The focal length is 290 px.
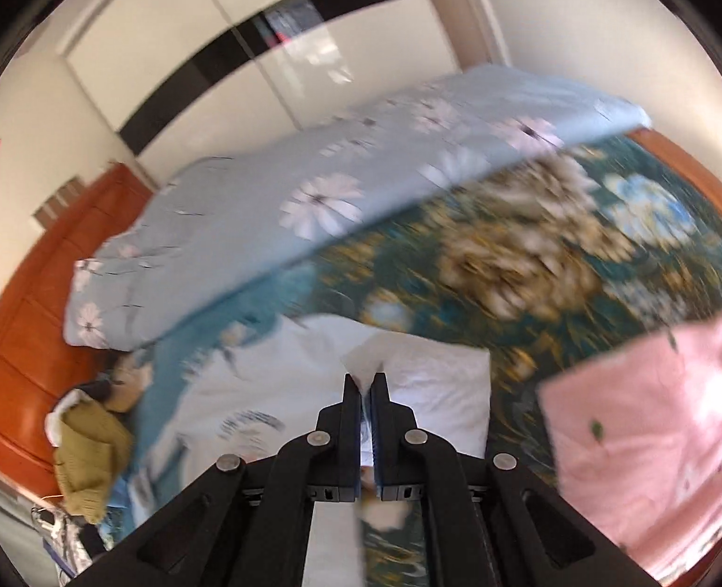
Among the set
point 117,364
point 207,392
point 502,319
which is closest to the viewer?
point 502,319

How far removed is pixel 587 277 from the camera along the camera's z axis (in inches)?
11.11

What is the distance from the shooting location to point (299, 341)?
0.417m

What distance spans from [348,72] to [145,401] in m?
1.766

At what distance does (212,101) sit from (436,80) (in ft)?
4.145

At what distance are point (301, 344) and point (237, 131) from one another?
1616 mm

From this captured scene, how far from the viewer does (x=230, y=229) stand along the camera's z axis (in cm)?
71.8

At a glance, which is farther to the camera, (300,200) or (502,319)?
(300,200)

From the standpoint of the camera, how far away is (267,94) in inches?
51.84

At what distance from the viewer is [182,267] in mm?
727

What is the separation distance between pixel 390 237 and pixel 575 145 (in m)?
0.485

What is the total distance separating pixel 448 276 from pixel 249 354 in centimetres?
34.4

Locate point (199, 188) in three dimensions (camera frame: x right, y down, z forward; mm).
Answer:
(-783, -519, 1176)

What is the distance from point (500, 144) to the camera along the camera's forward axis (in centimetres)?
46.0

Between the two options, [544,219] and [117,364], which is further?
[117,364]

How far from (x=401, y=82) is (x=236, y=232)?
55.13 inches

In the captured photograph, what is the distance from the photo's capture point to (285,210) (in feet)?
2.022

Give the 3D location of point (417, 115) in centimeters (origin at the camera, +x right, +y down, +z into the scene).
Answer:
(16.0, -51.4, 70.2)

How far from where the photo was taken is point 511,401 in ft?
0.810

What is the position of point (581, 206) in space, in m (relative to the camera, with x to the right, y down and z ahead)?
(0.355, -0.146, 0.349)

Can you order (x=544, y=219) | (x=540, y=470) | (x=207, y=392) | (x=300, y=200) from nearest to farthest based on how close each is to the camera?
(x=540, y=470), (x=544, y=219), (x=207, y=392), (x=300, y=200)

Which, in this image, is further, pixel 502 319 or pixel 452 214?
pixel 452 214

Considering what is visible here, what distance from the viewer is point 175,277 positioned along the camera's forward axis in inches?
28.05
